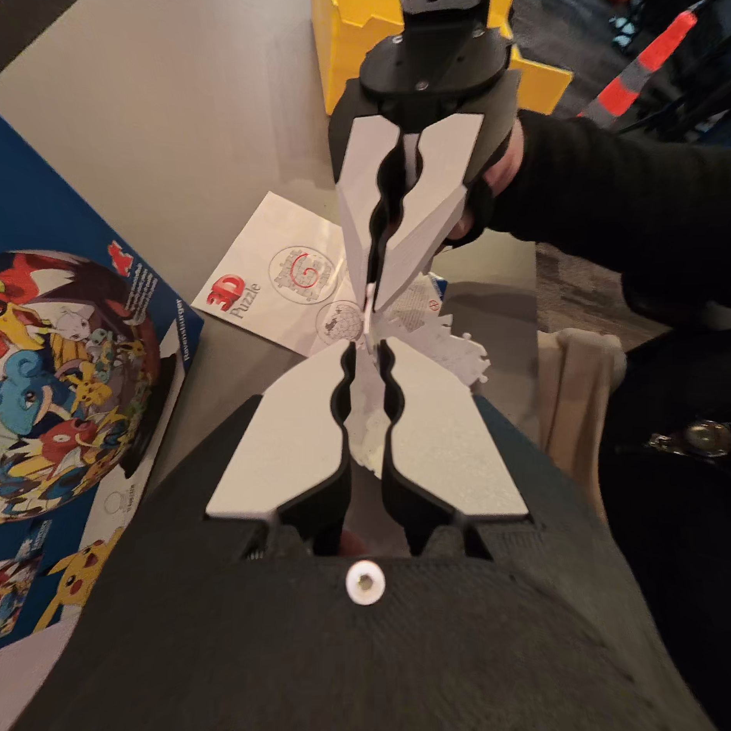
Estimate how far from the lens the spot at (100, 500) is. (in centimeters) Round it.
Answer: I'd say 17 centimeters.
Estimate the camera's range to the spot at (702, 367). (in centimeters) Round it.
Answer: About 28 centimeters from the camera.
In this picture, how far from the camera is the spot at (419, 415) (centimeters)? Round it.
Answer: Roughly 9 centimeters.
